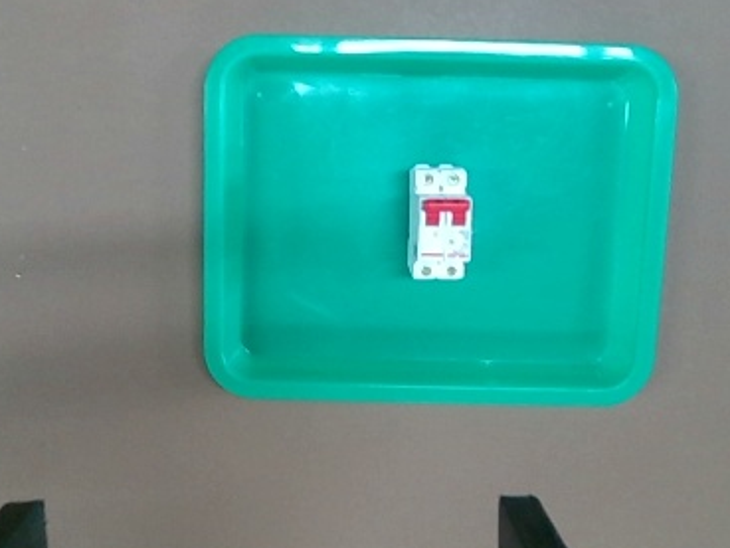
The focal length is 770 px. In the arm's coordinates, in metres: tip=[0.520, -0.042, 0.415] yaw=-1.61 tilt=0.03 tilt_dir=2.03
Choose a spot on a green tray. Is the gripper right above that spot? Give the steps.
Green tray: pixel (321, 125)
Spot straight below the gripper: (319, 238)
Offset right in the picture: about 0.002 m
Offset up in the picture: about 0.085 m
Picture right, in the arm's axes = (cos(yaw), sin(yaw)) = (cos(-1.61), sin(-1.61)) = (-0.039, -0.999)
Picture up, in the arm's axes = (-sin(yaw), cos(yaw)) = (0.999, -0.039)
Move = offset right * picture right + offset up * picture up = 0.002 * (-0.039, -0.999) + 0.085 * (0.999, -0.039) = (0.085, -0.005) m
New position = tip + move = (0.520, -0.042) + (0.085, -0.005) = (0.605, -0.047) m
Distance to move = sqrt(0.085^2 + (-0.005)^2) = 0.085 m
Lined up (within 0.02 m)? 0.085 >= 0.02, so no
